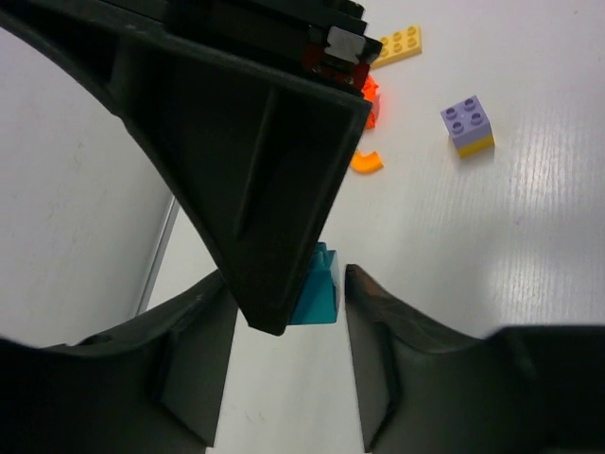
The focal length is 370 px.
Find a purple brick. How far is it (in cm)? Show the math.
Pixel: (465, 118)
Edges: (458, 103), (475, 141)
Size in pixels = sqrt((475 - 458)^2 + (141 - 103)^2) = 42 px
True size ≈ 3.6 cm
Distance = focal length * true size / size in pixels = 370 * 3.6 / 42 = 31.7 cm
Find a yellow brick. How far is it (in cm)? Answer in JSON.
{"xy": [404, 44], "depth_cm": 40.5}
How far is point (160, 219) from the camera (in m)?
0.583
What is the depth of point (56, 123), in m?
0.462
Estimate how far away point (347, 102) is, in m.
0.087
